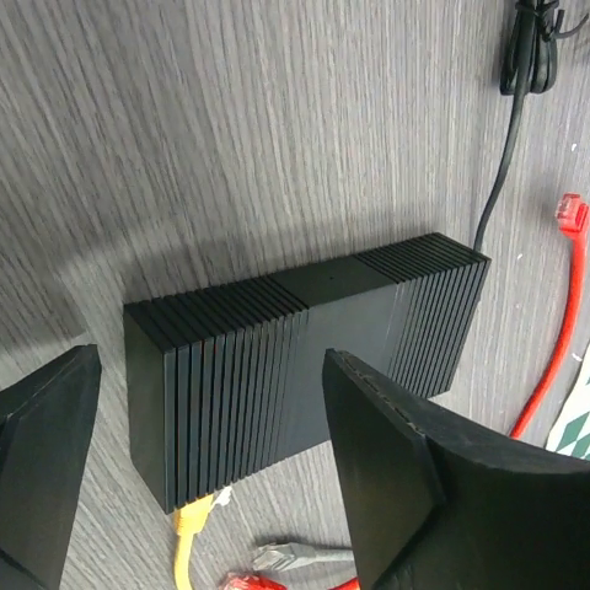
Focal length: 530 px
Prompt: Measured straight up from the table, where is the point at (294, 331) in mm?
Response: 26

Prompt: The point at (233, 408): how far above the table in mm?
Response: 27

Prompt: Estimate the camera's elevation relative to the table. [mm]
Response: 134

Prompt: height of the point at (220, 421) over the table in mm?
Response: 27

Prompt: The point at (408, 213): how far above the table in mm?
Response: 0

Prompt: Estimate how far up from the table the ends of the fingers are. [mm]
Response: 28

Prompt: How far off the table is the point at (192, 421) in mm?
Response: 28

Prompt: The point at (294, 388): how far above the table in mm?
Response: 26

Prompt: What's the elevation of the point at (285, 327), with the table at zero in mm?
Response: 27

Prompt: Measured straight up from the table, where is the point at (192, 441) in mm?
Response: 28

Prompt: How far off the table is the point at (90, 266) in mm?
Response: 0

